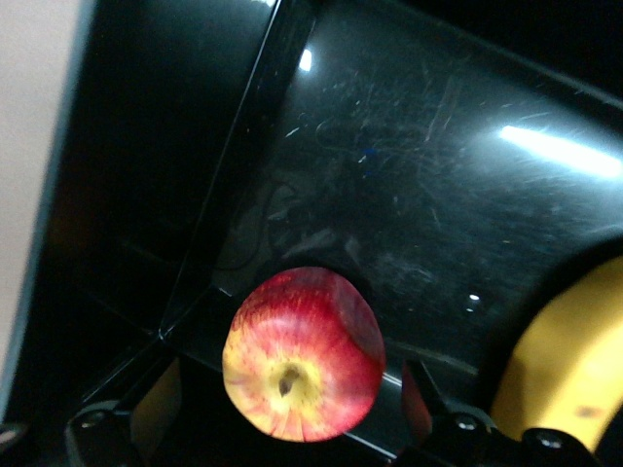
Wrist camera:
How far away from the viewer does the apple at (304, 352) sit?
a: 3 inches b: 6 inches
b
